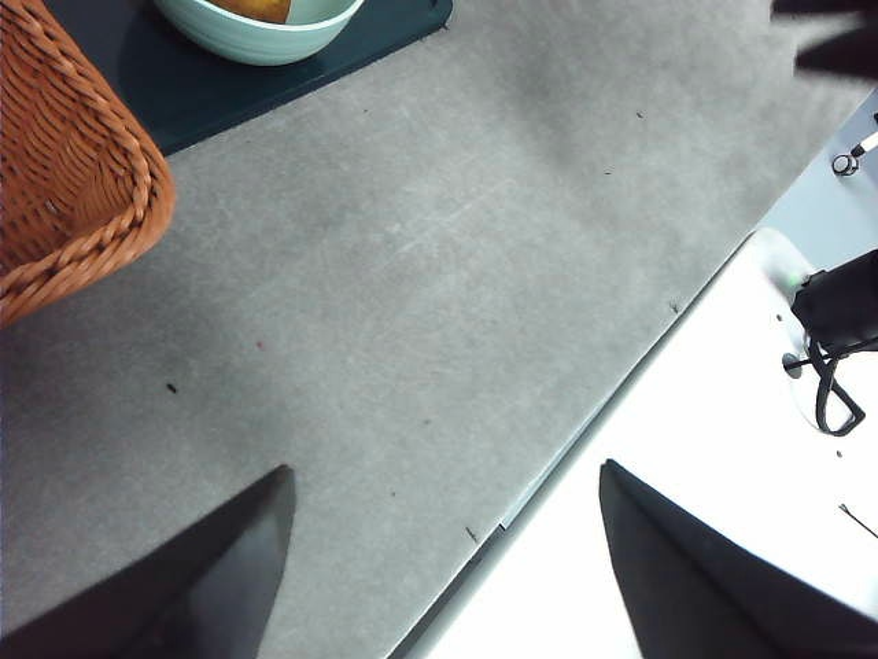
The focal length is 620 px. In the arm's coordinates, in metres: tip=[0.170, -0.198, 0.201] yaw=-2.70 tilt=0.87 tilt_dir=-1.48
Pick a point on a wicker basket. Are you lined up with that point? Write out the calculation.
Wicker basket: at (87, 186)
Going straight down, the gripper lands at: (296, 563)
Error right in the image: about -0.107 m
Error up in the image: about 0.138 m
Image right, in the arm's axes = (cos(yaw), sin(yaw)) = (cos(-2.70), sin(-2.70)) = (-0.904, -0.427)
Image up, in the arm's axes = (-sin(yaw), cos(yaw)) = (0.427, -0.904)
Move = error right * image right + error up * image up = -0.107 * (-0.904, -0.427) + 0.138 * (0.427, -0.904) = (0.156, -0.079) m
New position = tip + move = (0.170, -0.198) + (0.156, -0.079) = (0.326, -0.277) m
Distance to move = sqrt(0.156^2 + (-0.079)^2) = 0.175 m
Lined up (within 0.02 m)? 0.175 >= 0.02, so no
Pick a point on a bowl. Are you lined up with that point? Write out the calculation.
Bowl: at (242, 40)
Going straight down, the gripper lands at: (296, 563)
Error right in the image: about -0.060 m
Error up in the image: about 0.241 m
Image right, in the arm's axes = (cos(yaw), sin(yaw)) = (cos(-2.70), sin(-2.70)) = (-0.904, -0.427)
Image up, in the arm's axes = (-sin(yaw), cos(yaw)) = (0.427, -0.904)
Move = error right * image right + error up * image up = -0.060 * (-0.904, -0.427) + 0.241 * (0.427, -0.904) = (0.157, -0.192) m
New position = tip + move = (0.170, -0.198) + (0.157, -0.192) = (0.327, -0.390) m
Distance to move = sqrt(0.157^2 + (-0.192)^2) = 0.248 m
Lined up (within 0.02 m)? 0.248 >= 0.02, so no
